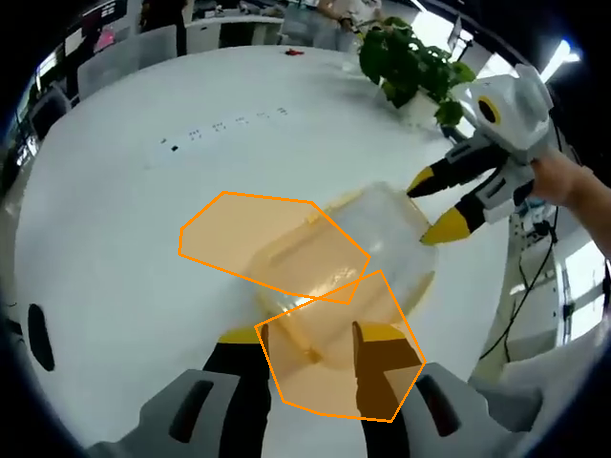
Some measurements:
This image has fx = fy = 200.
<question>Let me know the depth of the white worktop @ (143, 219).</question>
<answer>Approx. 17.9 cm</answer>
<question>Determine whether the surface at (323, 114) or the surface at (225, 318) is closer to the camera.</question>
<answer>The surface at (225, 318)</answer>
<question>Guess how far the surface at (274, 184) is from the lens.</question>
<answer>Approx. 25.1 cm</answer>
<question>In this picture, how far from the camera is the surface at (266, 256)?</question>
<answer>Approx. 20.1 cm</answer>
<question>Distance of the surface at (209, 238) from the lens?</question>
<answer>Approx. 19.7 cm</answer>
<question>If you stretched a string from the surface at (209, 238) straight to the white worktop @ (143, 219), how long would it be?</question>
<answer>Approx. 9.4 cm</answer>
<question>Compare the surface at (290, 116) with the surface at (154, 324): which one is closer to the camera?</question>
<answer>The surface at (154, 324)</answer>
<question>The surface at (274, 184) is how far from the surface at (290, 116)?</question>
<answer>Approx. 17.2 cm</answer>
